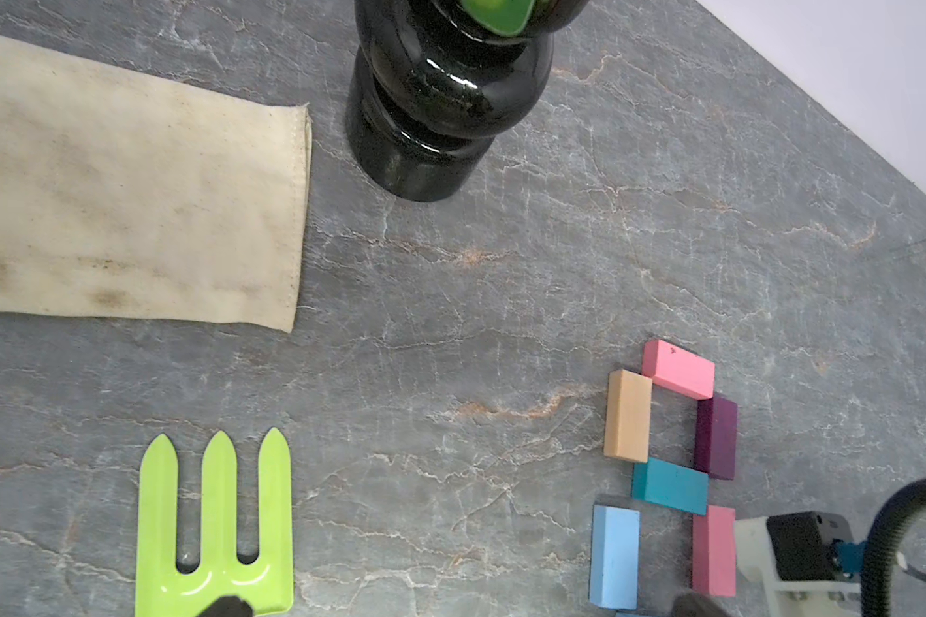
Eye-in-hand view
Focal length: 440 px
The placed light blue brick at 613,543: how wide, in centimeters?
Roughly 3.3 centimeters.
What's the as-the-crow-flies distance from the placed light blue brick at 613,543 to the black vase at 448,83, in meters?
Straight line: 0.275 meters.
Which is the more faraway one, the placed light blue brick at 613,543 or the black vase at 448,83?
The more distant is the placed light blue brick.
